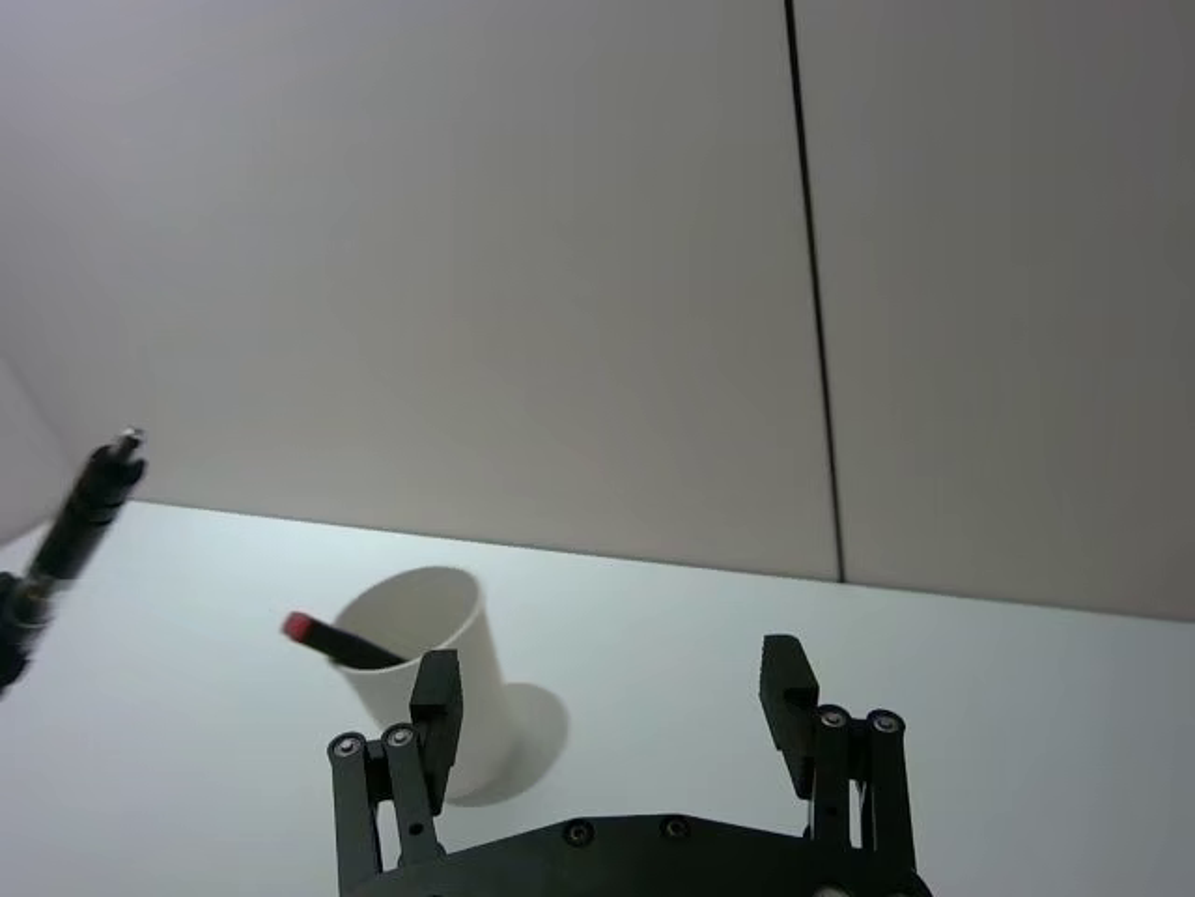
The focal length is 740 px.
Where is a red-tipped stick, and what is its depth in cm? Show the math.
Position in the image: (327, 636)
Endpoints: (282, 623), (389, 668)
Size in the image = sqrt((389 - 282)**2 + (668 - 623)**2) = 116 px
Physical size ~ 5.9 cm
Depth = focal length * physical size / size in the image = 740 * 5.9 / 116 = 37.6 cm
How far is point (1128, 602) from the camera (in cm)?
42.1
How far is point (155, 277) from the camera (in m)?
0.68
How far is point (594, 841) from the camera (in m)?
0.11
